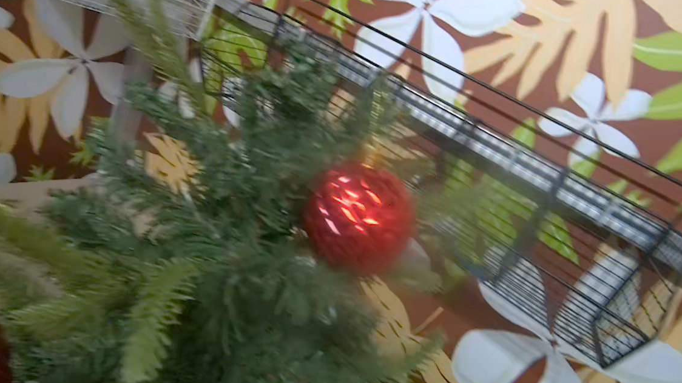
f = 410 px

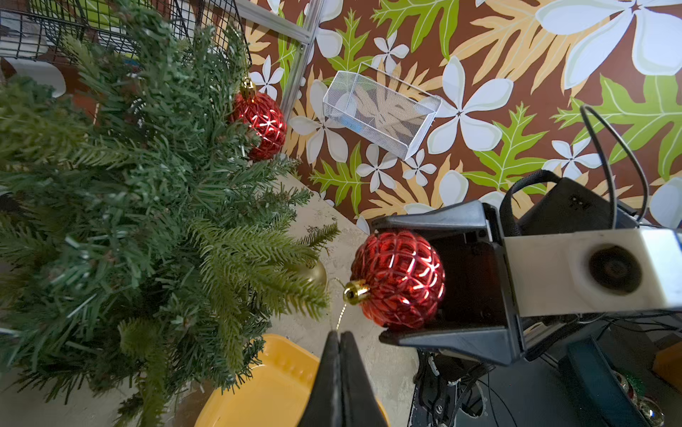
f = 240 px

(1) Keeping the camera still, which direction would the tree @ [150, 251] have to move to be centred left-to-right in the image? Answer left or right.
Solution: Right
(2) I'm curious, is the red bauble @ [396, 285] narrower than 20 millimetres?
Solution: No
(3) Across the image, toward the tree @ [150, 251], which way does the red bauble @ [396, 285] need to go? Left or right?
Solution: Left
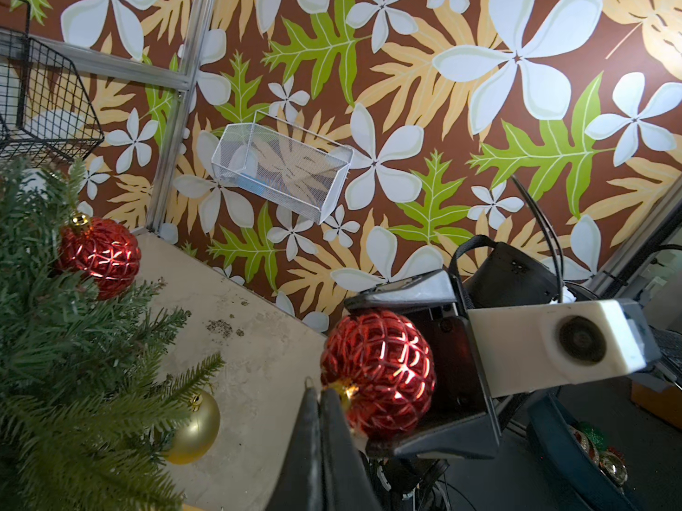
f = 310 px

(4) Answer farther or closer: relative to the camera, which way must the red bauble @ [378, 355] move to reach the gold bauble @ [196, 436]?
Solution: Farther
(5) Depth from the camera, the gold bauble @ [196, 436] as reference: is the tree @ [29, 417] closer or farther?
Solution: Closer
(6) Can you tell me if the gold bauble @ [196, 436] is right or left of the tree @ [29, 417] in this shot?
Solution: Right
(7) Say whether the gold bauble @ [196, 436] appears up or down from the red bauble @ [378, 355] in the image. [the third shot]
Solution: Down
